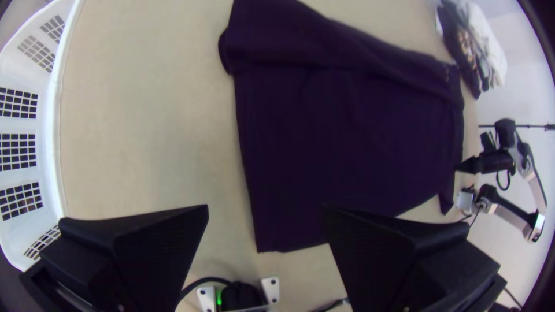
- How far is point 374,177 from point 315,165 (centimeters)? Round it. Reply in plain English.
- Roughly 11 centimetres in a straight line.
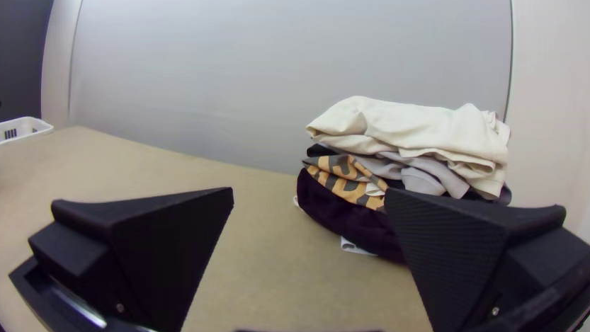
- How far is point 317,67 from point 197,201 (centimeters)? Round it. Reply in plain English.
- Roughly 61 centimetres in a straight line.
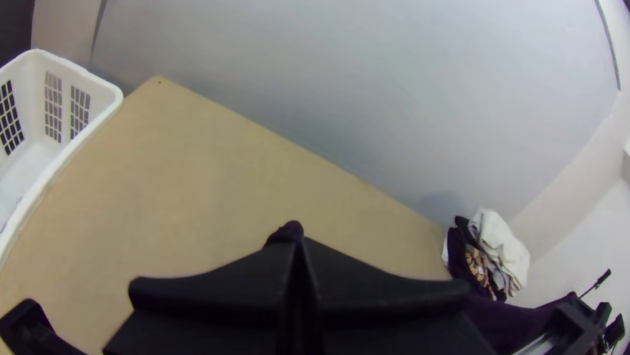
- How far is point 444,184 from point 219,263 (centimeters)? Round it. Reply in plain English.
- Roughly 81 centimetres in a straight line.
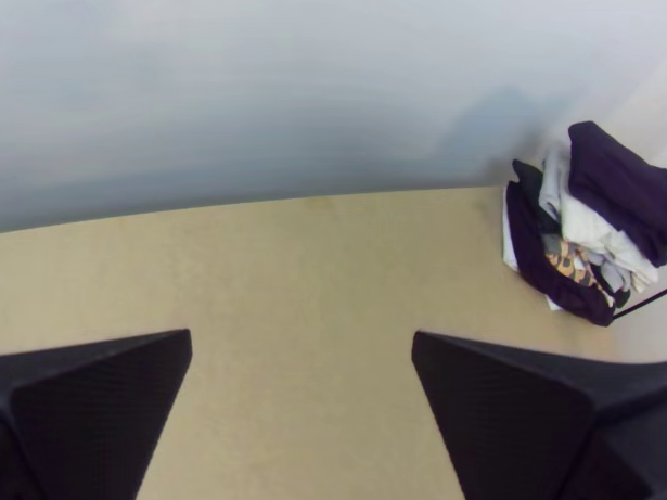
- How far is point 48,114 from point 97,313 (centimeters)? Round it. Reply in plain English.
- Roughly 26 centimetres in a straight line.
